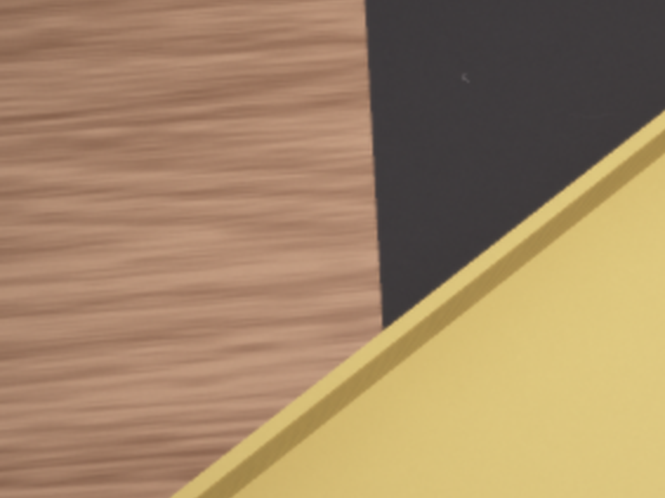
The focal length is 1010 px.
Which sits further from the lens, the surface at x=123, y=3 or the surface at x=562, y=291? surface at x=123, y=3
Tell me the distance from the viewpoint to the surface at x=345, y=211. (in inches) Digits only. 10.4
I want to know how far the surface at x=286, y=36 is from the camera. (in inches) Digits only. 11.3
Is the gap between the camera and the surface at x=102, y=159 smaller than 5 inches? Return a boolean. False
